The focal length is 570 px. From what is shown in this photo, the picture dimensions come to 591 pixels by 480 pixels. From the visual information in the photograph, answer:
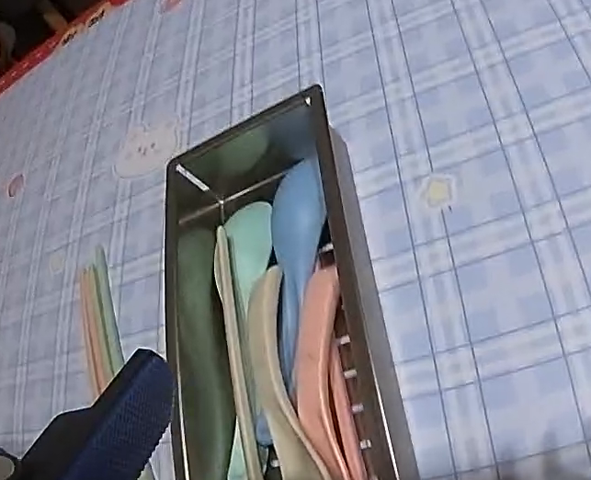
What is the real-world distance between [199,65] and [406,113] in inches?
7.47

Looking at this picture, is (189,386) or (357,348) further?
(189,386)

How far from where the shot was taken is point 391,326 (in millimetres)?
240

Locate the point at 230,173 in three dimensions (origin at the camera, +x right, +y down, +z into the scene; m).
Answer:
(-0.036, -0.036, 0.308)

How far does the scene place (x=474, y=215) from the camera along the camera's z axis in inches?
9.42

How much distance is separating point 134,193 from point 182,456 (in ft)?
0.681

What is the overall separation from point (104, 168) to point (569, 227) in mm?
333

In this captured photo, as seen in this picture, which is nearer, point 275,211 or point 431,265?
point 431,265

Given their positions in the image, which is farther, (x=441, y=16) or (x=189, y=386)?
(x=441, y=16)

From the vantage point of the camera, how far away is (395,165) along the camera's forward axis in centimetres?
27.3

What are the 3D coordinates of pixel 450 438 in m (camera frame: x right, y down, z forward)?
(0.058, 0.079, 0.206)

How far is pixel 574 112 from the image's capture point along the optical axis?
0.756ft

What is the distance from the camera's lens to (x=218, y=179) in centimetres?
31.1

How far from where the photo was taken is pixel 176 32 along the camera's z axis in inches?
17.62

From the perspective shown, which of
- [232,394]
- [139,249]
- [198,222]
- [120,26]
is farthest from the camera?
[120,26]

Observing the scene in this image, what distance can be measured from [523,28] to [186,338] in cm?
23.0

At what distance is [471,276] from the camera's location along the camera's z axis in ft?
0.752

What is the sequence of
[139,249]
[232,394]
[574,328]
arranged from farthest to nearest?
[139,249] > [232,394] > [574,328]

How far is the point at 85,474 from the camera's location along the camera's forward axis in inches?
3.25

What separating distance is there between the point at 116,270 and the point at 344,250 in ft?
0.632

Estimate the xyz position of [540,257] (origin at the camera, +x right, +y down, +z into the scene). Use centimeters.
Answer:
(9.9, 0.8, 21.5)

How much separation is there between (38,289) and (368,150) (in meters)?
0.275

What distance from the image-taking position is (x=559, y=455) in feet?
0.594
